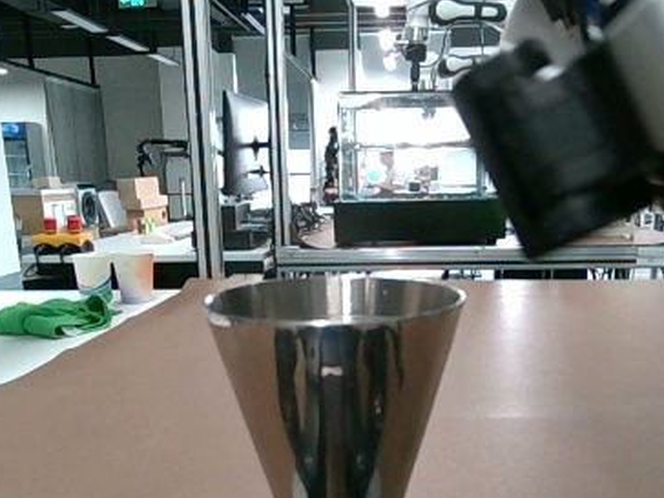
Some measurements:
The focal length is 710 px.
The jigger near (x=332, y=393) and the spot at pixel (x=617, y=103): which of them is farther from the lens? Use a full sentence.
Ranking the jigger near (x=332, y=393) and the spot at pixel (x=617, y=103) by depth, the farther comes out as the spot at pixel (x=617, y=103).
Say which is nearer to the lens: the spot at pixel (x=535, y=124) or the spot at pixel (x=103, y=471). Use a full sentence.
Comparing the spot at pixel (x=535, y=124) and the spot at pixel (x=103, y=471), the smaller distance from the camera belongs to the spot at pixel (x=535, y=124).
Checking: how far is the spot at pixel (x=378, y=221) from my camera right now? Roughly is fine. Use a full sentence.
The spot at pixel (x=378, y=221) has a depth from the camera of 199 centimetres.
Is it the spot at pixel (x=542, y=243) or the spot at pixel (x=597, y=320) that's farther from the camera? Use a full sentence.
Of the spot at pixel (x=542, y=243) and the spot at pixel (x=597, y=320), the more remote from the camera is the spot at pixel (x=597, y=320).
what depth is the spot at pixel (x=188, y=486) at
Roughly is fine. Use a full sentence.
The camera is separated from the spot at pixel (x=188, y=486) by 48 centimetres.
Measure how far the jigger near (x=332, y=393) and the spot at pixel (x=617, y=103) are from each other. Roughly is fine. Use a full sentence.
The estimated distance from the spot at pixel (x=617, y=103) to the jigger near (x=332, y=393) is 8 centimetres.
